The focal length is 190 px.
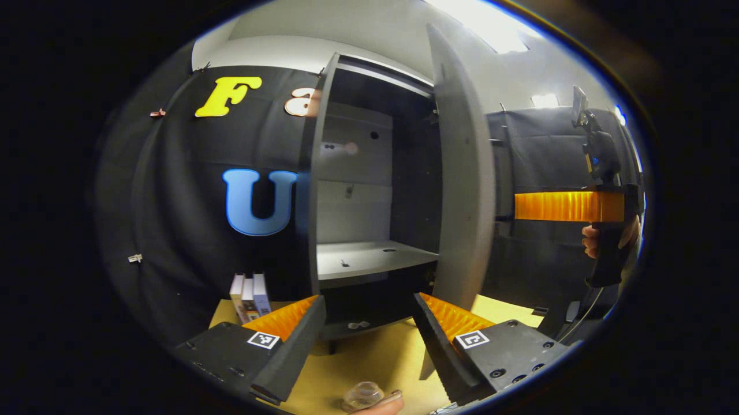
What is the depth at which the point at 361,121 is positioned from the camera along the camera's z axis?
67.0cm

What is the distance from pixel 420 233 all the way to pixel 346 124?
0.536m

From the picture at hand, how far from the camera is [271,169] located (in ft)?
2.184

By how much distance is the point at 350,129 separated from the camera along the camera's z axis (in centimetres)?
65.4

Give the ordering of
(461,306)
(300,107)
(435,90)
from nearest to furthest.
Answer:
(461,306) → (435,90) → (300,107)

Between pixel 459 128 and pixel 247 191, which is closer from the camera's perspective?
pixel 459 128

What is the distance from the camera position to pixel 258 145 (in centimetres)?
63.0

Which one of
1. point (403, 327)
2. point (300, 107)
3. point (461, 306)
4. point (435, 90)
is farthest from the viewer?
point (300, 107)

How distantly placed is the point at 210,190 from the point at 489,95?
197.7 cm

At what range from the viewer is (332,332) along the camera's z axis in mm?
365

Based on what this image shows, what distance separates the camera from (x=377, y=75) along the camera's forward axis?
0.396 metres

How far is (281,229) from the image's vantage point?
688 mm

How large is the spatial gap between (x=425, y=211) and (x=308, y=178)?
392 millimetres

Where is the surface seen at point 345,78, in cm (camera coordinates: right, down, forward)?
(-6.3, -44.0, 40.8)

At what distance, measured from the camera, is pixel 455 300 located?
0.412m

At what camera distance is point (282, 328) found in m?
0.081

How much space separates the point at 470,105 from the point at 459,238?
41.3cm

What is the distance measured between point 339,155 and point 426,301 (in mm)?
617

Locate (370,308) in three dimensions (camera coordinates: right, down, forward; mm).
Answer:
(12, 345, 496)

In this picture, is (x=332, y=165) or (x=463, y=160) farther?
(x=332, y=165)

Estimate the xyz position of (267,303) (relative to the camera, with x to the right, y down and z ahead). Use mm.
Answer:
(-240, 253, 342)

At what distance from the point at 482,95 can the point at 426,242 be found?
5.021 feet
